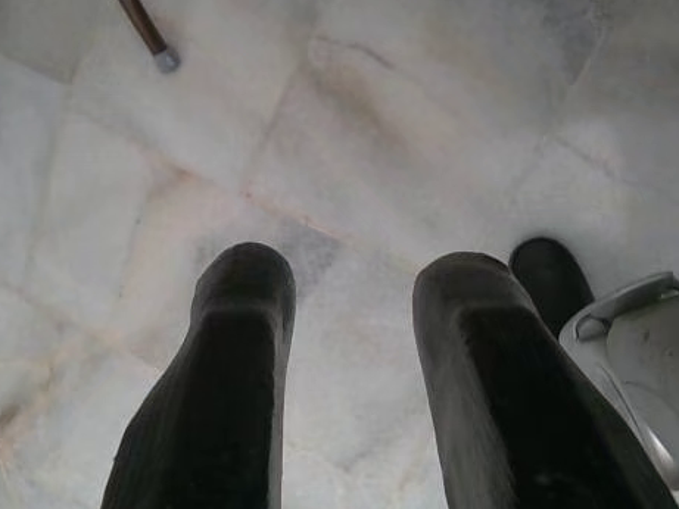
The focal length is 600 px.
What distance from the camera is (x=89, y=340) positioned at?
740 millimetres

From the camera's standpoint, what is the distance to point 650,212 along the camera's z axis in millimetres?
585

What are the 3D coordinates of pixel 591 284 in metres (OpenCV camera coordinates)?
(0.248, 0.030, 0.600)

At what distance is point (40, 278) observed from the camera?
0.752 metres

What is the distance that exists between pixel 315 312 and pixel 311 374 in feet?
0.238

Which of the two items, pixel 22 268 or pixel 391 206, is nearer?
pixel 391 206

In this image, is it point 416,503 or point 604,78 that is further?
point 416,503

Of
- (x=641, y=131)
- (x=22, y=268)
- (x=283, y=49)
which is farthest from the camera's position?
(x=22, y=268)

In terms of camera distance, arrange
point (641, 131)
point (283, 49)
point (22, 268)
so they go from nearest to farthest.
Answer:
point (641, 131) → point (283, 49) → point (22, 268)

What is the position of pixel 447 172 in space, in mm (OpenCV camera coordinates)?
(110, -85, 625)

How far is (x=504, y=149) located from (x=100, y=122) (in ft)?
1.560

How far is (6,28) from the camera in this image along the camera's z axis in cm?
75.5

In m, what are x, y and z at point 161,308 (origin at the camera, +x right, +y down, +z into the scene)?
(-0.217, 0.065, 0.712)

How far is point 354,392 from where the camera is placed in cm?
67.1

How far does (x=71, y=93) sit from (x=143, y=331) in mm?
312

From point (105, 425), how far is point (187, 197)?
0.314 meters

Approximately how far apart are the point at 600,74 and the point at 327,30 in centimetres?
28.3

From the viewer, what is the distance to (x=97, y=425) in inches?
29.47

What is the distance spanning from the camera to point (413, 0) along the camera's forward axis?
630 mm

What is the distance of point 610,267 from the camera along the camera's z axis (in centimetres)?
59.6

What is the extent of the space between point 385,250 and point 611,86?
0.902 feet

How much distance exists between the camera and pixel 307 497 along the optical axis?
69.5 centimetres

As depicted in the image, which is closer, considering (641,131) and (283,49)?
(641,131)
